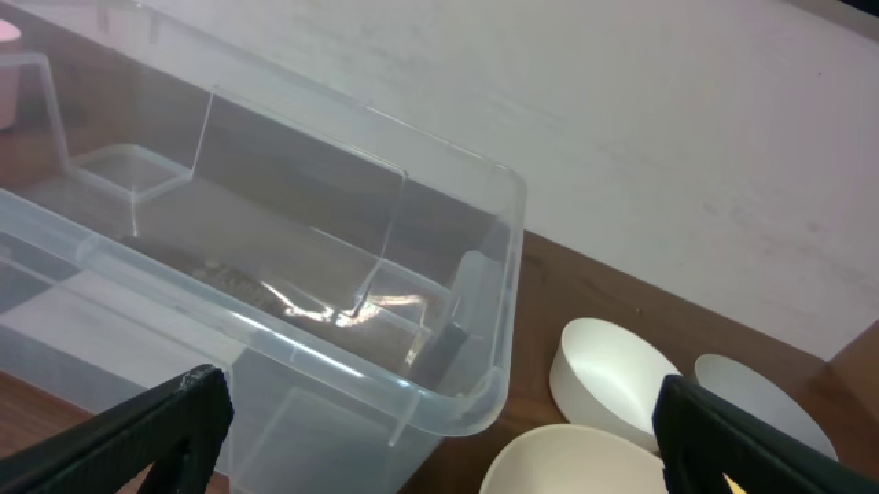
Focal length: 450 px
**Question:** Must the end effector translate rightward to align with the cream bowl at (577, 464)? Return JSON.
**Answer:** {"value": true}

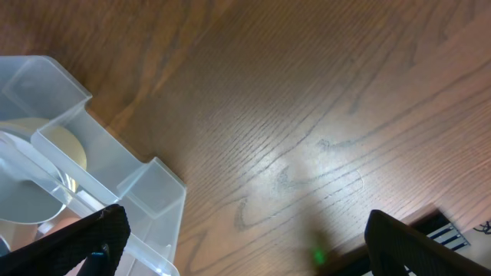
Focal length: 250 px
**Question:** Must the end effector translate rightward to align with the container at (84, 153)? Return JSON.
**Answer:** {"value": false}

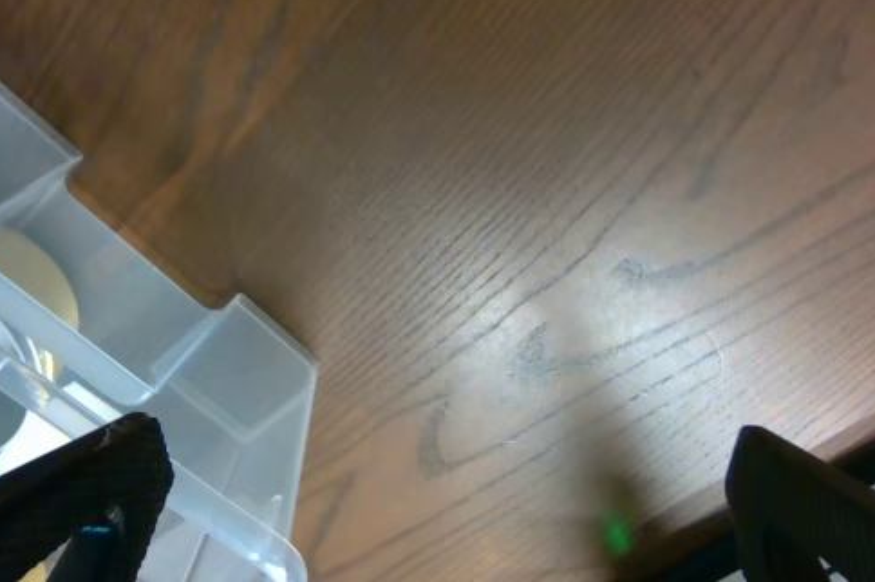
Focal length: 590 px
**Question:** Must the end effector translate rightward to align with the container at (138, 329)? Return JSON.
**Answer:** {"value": false}

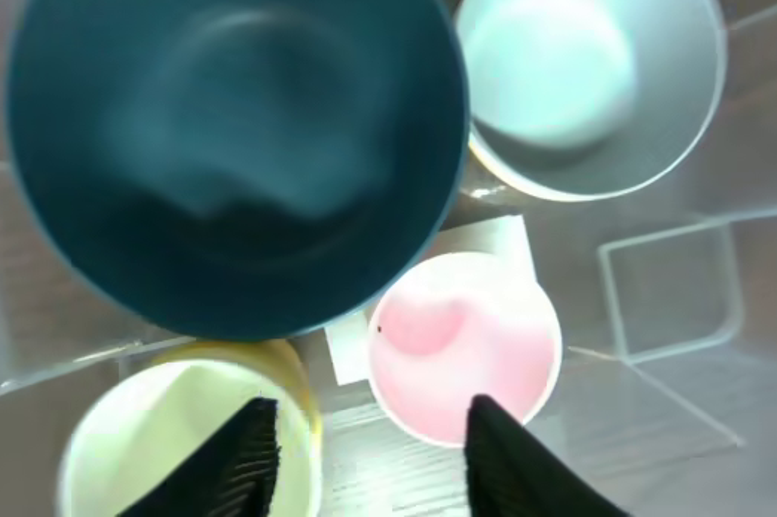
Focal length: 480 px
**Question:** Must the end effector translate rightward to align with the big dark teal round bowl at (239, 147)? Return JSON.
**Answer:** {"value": false}

